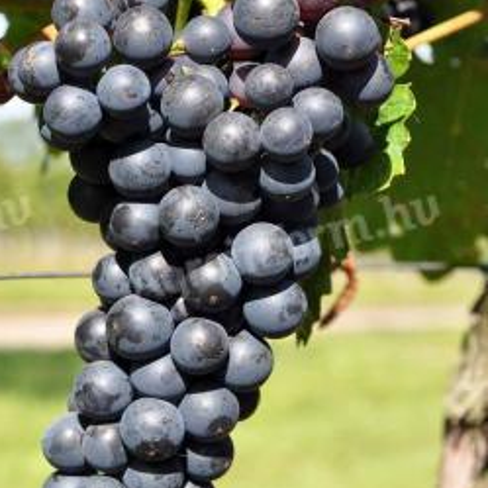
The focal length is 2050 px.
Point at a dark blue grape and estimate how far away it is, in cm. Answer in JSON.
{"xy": [138, 328], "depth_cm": 46.4}
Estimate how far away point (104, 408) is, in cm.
46.8
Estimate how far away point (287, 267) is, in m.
0.459
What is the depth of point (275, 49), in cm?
45.6
